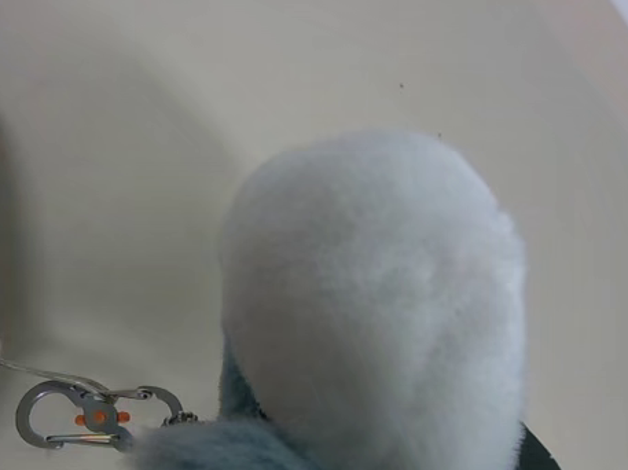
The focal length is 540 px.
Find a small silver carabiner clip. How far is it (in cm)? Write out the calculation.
Location: (101, 418)
Edges: (105, 445), (107, 390)
Size in pixels = sqrt((107 - 105)^2 + (445 - 390)^2) = 55 px
Actual size: about 1.5 cm
Distance = focal length * actual size / size in pixels = 540 * 1.5 / 55 = 14.7 cm
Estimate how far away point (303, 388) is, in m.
0.06
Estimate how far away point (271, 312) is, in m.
0.06
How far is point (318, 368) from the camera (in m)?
0.06
